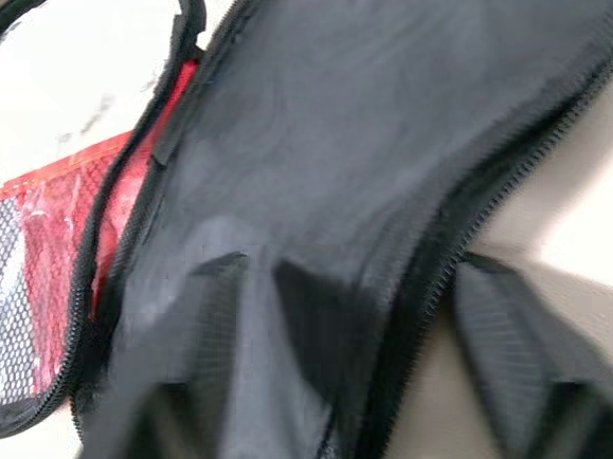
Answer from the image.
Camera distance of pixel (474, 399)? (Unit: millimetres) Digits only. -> 91
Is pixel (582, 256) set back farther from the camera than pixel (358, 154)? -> Nope.
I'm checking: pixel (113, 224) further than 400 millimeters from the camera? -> Nope.
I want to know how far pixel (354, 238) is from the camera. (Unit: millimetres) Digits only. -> 102
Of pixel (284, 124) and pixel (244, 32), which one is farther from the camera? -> pixel (244, 32)
